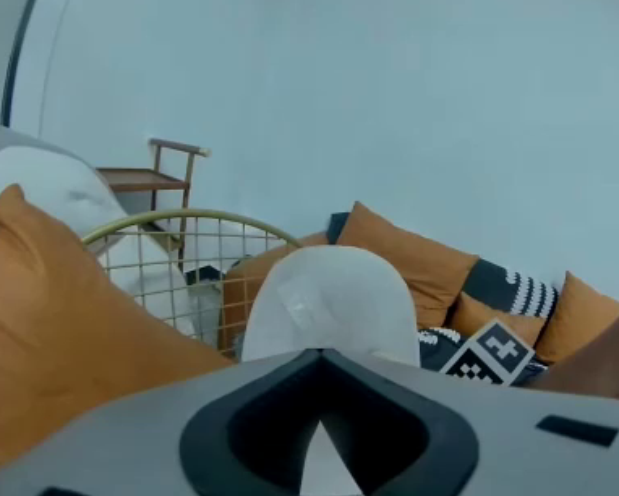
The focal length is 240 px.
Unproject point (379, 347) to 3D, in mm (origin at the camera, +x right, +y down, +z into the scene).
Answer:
(124, 179, 414)

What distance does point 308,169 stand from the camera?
1.143m

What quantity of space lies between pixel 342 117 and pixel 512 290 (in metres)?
1.021

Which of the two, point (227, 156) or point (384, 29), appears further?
point (227, 156)

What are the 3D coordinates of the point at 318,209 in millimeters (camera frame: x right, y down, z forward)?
(43, -184, 1168)

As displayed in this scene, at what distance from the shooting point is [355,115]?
988 millimetres

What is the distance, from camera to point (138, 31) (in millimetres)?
600

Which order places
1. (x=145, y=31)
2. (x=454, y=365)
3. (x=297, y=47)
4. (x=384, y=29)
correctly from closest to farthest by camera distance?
1. (x=454, y=365)
2. (x=145, y=31)
3. (x=384, y=29)
4. (x=297, y=47)

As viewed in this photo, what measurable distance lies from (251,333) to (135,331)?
235 mm

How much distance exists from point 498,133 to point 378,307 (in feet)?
2.936

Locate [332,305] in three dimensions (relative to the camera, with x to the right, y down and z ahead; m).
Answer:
(0.041, 0.101, 0.422)

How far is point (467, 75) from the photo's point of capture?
749 millimetres

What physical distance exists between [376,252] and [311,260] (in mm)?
534

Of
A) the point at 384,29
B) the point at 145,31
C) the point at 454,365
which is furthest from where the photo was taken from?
the point at 384,29

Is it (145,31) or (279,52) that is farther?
(279,52)

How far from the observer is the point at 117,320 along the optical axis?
6.08 inches

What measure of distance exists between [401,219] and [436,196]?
0.178 metres

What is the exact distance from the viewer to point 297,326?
0.404m

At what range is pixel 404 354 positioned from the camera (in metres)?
0.416

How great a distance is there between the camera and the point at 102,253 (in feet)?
0.820

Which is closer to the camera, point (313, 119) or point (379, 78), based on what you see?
point (379, 78)

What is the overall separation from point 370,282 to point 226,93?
45.51 inches

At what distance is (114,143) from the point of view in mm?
737
